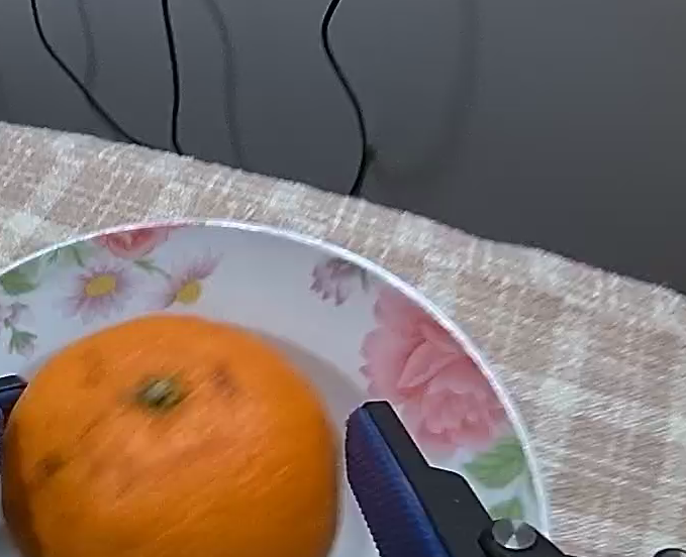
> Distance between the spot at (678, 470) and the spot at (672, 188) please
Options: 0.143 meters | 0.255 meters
0.255 meters
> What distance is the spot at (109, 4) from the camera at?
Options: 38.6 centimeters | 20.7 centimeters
38.6 centimeters
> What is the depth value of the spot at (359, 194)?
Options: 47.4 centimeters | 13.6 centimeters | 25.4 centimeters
47.4 centimeters
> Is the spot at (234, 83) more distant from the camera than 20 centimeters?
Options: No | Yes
Yes
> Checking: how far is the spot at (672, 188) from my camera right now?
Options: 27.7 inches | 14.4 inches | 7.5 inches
14.4 inches
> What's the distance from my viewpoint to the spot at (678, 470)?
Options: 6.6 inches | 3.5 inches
6.6 inches
